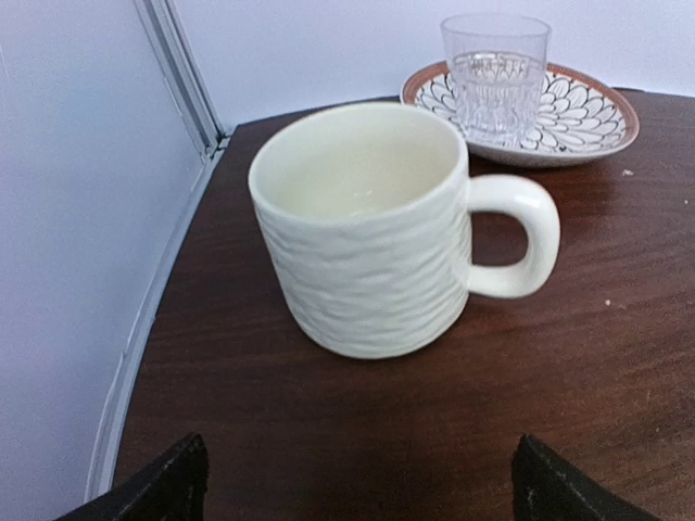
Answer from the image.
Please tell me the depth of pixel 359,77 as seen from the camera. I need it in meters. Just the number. 0.376
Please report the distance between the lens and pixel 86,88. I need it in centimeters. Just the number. 21.4
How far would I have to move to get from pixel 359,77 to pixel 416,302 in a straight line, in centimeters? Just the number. 32.7
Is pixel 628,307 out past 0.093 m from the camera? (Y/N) Y
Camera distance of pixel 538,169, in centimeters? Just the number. 25.0
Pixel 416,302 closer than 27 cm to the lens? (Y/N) Y
